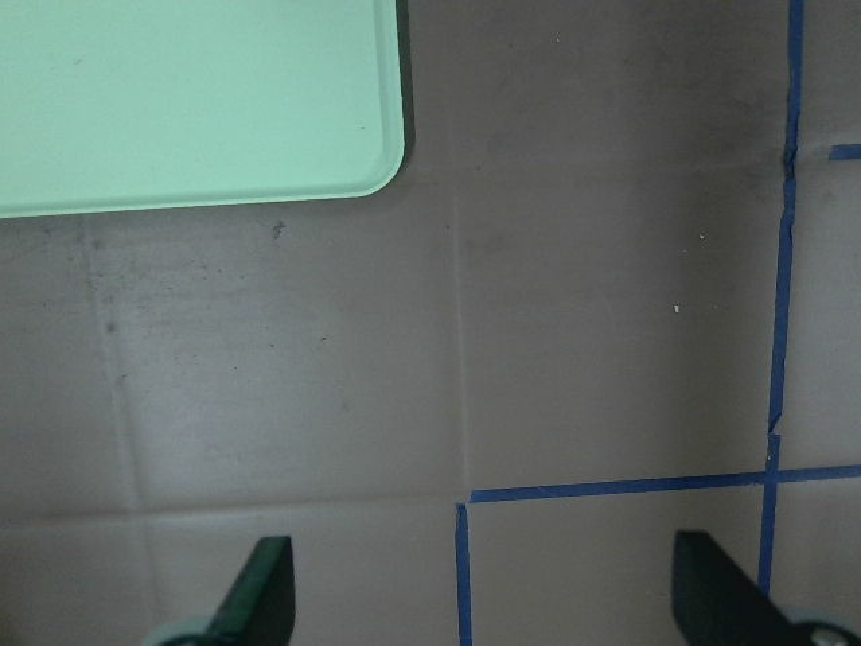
- In the direction the gripper is pointing, how far off is the pale green rectangular tray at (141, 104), in millimeters? Return JSON.
- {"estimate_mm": 266}
- How far do I need to slide sideways to line up with the pale green rectangular tray, in millimeters? Return JSON. Count right as positive.
- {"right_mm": -205}
- Teleop question: on the wrist feed, do I drive up or down to aim at the pale green rectangular tray? Return JSON.
- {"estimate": "up"}
